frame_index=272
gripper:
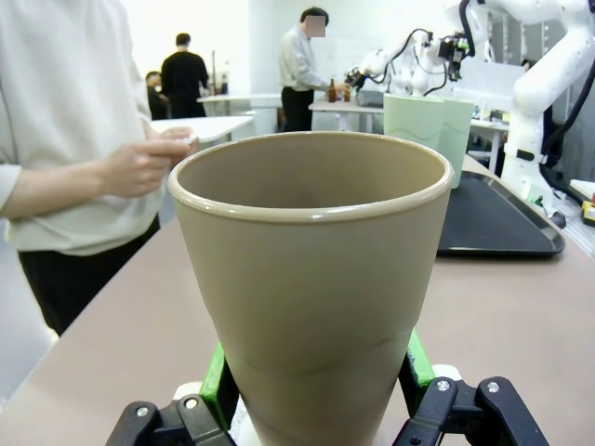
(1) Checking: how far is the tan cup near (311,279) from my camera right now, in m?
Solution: Around 0.07m
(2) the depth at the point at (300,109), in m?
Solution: Around 2.47m
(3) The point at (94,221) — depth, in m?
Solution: Around 0.46m
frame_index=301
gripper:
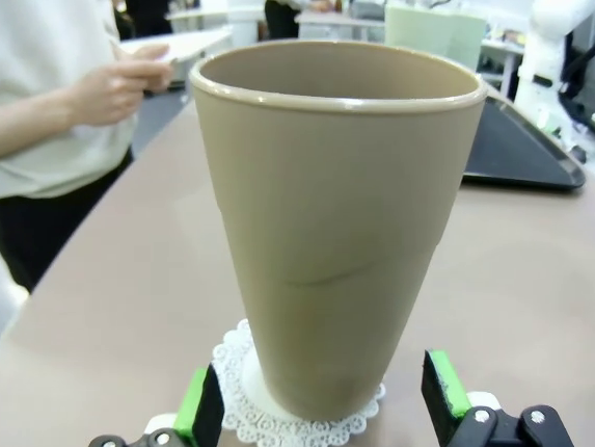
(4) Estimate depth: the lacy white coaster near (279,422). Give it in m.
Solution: Around 0.17m
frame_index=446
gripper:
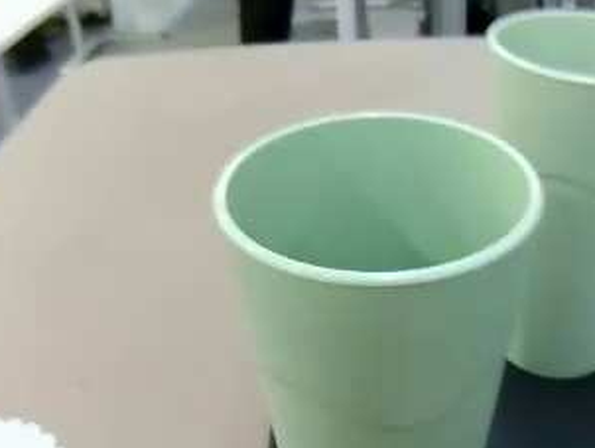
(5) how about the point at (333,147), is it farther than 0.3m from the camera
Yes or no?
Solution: No
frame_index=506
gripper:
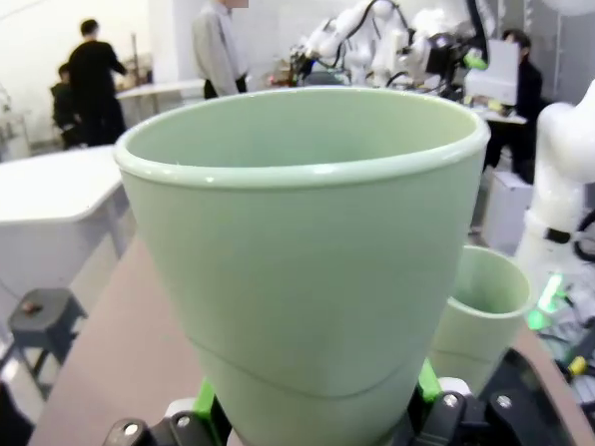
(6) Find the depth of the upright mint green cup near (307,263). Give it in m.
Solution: Around 0.05m
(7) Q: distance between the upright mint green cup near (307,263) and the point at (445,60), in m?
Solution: Around 0.60m
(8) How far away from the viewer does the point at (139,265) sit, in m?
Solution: Around 0.54m
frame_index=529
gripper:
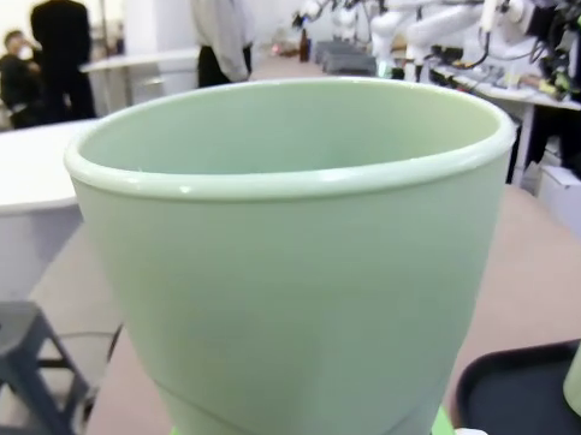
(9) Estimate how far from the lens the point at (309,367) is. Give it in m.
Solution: Around 0.06m
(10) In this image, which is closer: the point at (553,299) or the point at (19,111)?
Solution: The point at (553,299)
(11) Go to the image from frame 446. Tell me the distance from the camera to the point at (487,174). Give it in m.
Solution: Around 0.21m
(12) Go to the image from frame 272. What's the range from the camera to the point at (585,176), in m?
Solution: Around 2.68m
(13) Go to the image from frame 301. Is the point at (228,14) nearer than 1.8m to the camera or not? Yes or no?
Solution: No
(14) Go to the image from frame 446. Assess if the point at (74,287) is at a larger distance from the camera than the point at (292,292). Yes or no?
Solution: Yes
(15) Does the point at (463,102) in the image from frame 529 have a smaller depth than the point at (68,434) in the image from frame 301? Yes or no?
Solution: Yes
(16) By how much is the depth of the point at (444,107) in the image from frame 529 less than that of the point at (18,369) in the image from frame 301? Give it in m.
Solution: 0.09m
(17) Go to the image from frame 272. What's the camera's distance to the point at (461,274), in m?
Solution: Around 0.33m
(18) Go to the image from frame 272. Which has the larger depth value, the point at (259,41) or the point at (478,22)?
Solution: The point at (259,41)
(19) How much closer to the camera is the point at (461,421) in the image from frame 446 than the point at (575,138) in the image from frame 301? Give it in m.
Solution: 0.71m
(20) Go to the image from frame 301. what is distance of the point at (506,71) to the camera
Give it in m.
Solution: Around 2.13m
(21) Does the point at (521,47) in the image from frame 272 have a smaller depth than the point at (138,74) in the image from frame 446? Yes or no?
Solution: No
